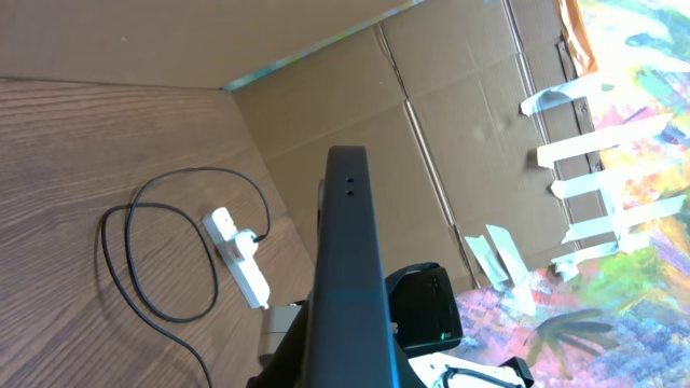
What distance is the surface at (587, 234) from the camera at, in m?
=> 0.976 meters
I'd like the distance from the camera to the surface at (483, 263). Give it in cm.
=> 103.0 centimeters
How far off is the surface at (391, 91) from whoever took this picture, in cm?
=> 93.2 centimeters
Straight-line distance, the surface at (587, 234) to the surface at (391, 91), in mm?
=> 680 millimeters
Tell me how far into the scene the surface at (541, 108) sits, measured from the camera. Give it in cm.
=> 90.4 centimeters
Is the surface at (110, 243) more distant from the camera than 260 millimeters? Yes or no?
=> yes
